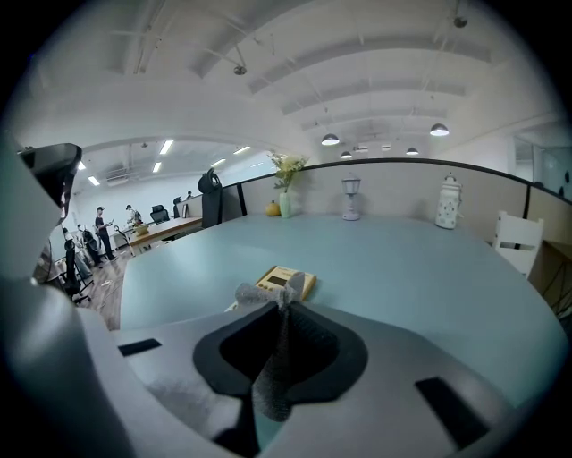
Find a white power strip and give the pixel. There isn't a white power strip in this view.
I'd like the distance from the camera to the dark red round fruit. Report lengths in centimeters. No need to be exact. I can't see the dark red round fruit here.
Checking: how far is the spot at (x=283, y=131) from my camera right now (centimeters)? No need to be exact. Close to 367 centimeters.
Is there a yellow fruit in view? Yep.
